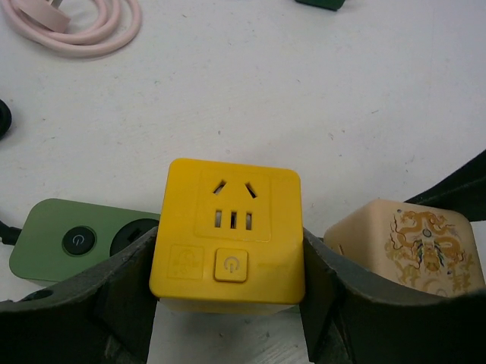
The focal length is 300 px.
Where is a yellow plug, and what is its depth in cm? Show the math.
Position in the image: (228, 255)
Opposite edges: (158, 232), (301, 243)
Apparent size = sqrt((301 - 158)^2 + (243 - 232)^2) = 143 px
Actual size ≈ 5.6 cm
Distance = focal length * actual size / apparent size = 300 * 5.6 / 143 = 11.7 cm
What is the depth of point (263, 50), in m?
0.292
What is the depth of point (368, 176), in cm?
25.7
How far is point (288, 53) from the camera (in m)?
0.298
